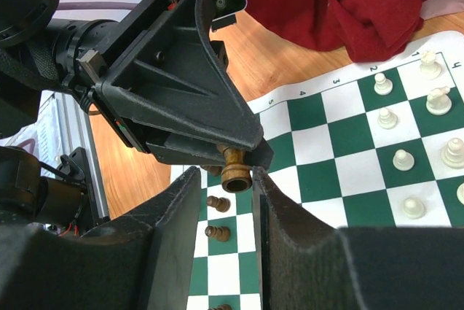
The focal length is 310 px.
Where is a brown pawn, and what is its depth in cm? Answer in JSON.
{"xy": [216, 233], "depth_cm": 31.1}
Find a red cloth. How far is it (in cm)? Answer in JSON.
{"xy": [332, 4], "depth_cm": 29.0}
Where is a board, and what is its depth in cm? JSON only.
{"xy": [332, 171], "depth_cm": 29.1}
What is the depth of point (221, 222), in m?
0.333
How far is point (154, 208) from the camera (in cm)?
9.2
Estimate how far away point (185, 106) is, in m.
0.159
